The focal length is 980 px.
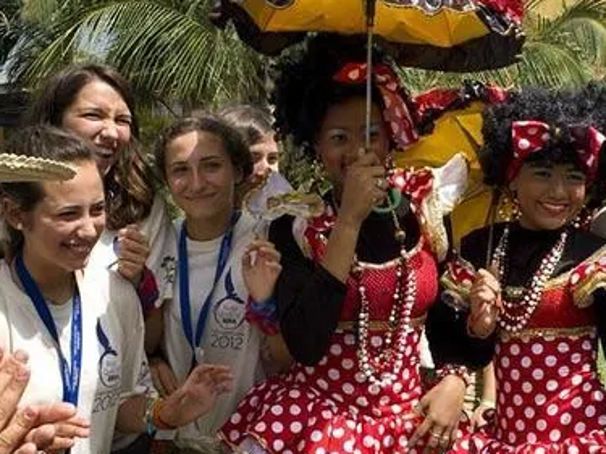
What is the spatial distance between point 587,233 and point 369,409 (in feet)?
3.23

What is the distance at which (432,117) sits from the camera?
3745 millimetres

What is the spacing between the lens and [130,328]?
3.29m

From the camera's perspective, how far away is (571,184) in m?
3.19

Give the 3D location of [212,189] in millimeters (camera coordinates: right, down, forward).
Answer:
(-326, -135, 3603)

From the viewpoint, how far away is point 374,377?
121 inches

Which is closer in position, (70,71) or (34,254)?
(34,254)

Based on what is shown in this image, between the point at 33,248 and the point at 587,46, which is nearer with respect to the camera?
the point at 33,248

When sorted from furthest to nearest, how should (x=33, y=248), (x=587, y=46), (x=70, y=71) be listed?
(x=587, y=46)
(x=70, y=71)
(x=33, y=248)

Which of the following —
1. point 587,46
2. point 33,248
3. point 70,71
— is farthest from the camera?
point 587,46

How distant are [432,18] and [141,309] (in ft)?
4.52

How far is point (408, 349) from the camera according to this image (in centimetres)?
313

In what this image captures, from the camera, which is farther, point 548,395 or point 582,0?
point 582,0

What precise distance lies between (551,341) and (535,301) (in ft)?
0.47

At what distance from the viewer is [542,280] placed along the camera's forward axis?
314 centimetres

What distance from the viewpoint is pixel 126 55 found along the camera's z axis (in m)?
12.4

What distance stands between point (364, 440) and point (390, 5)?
1.34 m

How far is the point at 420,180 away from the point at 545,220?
0.43 metres

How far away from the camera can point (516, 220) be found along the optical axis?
3359mm

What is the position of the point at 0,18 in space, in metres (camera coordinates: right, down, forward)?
(-6.92, -4.79, 23.26)

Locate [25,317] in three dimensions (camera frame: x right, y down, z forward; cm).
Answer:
(-82, 27, 299)

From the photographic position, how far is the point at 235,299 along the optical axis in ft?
11.3

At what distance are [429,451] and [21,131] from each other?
1685mm
